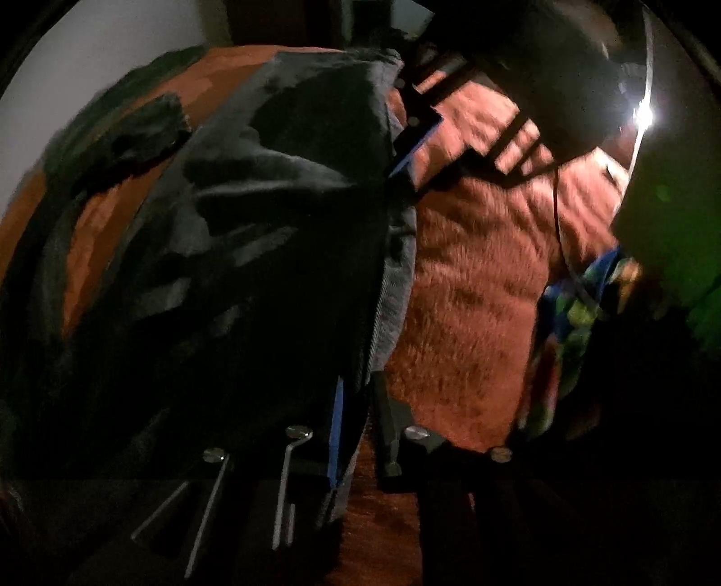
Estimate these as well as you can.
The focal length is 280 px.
Operator: Where in the image do you see a dark grey garment, and how far from the camera (in centimetres)?
Robot: x=279, y=235, 14.8 centimetres
Operator: Find the orange blanket and give the pixel.
Robot: x=473, y=289
Operator: Along the viewing direction, how far away is the surface at x=495, y=358?
Robot: 13.9 centimetres.
Operator: quick q: the surface at x=486, y=242 under 8 centimetres from the cam?
Robot: Nope.
